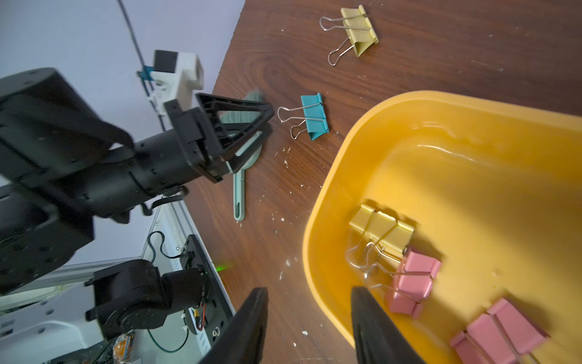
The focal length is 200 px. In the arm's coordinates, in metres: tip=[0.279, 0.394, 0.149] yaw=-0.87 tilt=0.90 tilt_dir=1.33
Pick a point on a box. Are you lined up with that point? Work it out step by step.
Box: pixel (327, 202)
Going straight down, the gripper lands at: (380, 266)
Offset right in the image ≈ -0.024 m
Offset up in the image ≈ 0.053 m
Image right, in the arm's axes = (cos(yaw), sin(yaw)) = (cos(-0.87), sin(-0.87)) = (0.645, -0.764)
Image up, in the arm's axes = (-sin(yaw), cos(yaw)) = (0.764, 0.645)
Move = offset right × image right + offset up × image up = -0.024 × (0.645, -0.764) + 0.053 × (0.764, 0.645) = (0.025, 0.053) m
New position = tip + move = (0.279, 0.394) + (0.025, 0.053) = (0.304, 0.447) m
Distance to move = √(0.025² + 0.053²) = 0.059 m
Lined up (within 0.02 m)? 0.059 ≥ 0.02, so no
